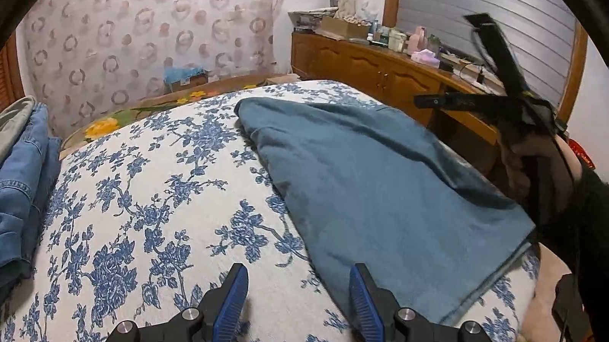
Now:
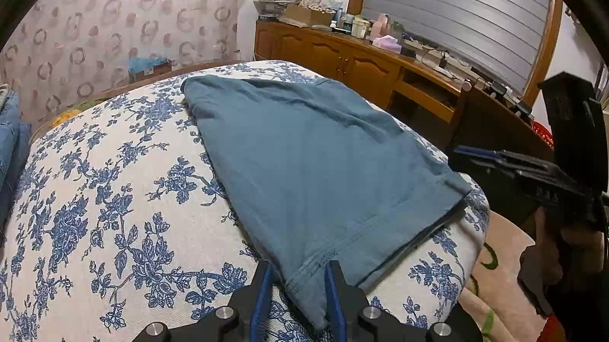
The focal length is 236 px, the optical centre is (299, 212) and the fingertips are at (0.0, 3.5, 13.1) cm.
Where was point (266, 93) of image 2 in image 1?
[331, 118]
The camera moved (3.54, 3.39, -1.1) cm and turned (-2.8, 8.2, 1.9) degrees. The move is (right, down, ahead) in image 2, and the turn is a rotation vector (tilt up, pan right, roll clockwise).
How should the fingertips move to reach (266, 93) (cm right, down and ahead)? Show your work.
In image 1: (331, 118)
Lens distortion: too large to triangulate
Depth by eye ≈ 25.7 cm
Right of the camera ≈ -3.9 cm
Down from the camera ≈ -14.4 cm
Offset = (right, down, depth) − fingertips = (-3.9, -14.4, 25.7) − (0.0, 3.5, 13.1) = (-3.9, -17.9, 12.6) cm
Between the fingers? no
